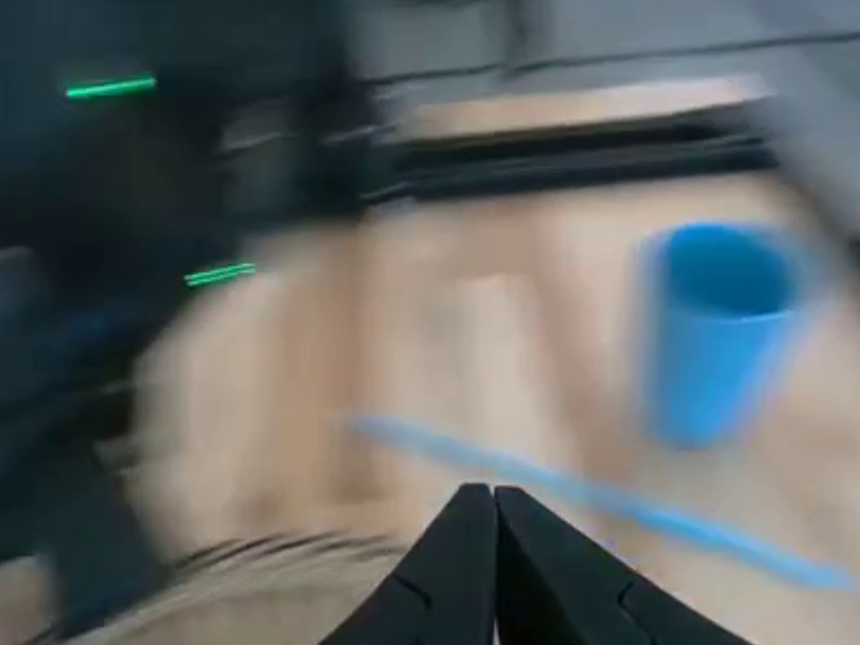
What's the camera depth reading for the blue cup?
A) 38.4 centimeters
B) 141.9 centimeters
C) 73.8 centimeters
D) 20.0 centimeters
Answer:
A
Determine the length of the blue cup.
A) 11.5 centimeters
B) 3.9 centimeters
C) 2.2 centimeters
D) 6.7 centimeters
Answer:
A
